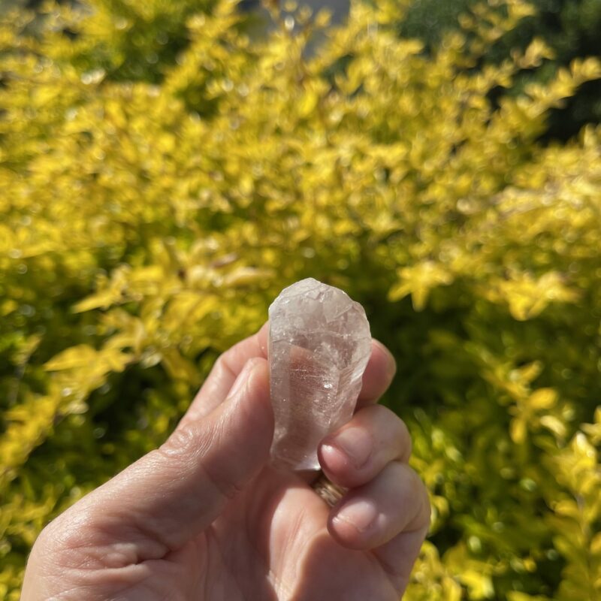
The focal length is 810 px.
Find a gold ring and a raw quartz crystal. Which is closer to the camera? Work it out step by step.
Gold ring: at (328, 490), depth ≈ 21.9 cm
Raw quartz crystal: at (314, 366), depth ≈ 17.8 cm
Compare the depths: 17.8 < 21.9
Answer: raw quartz crystal
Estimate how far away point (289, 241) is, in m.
0.263
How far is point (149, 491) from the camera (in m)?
0.180
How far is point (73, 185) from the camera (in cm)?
29.2
